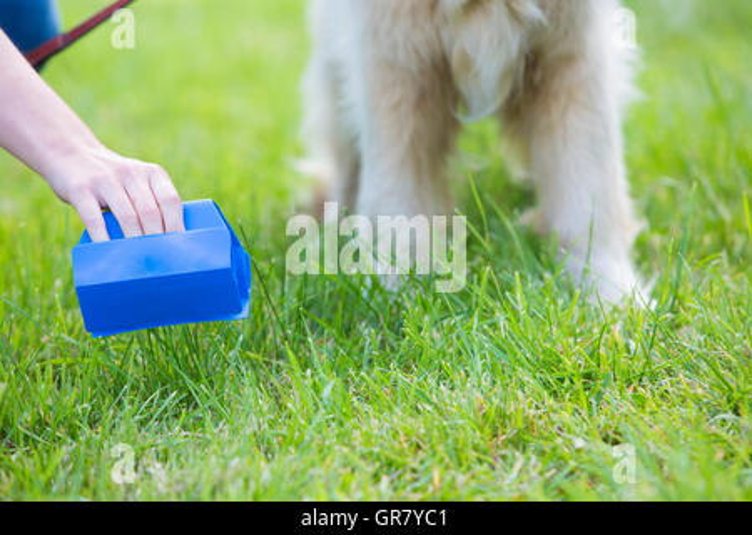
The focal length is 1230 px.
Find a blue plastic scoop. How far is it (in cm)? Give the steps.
Pixel: (162, 275)
Edges: (76, 290), (249, 261)
Span in the image = √((249 - 76)² + (290 - 261)²) = 175 px
Physical span ≈ 15.5 cm
Distance = focal length × physical span / span in the image = 1230 × 15.5 / 175 = 108.9 cm
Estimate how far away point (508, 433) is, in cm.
108.3
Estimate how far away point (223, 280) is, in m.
1.084
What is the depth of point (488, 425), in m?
1.088
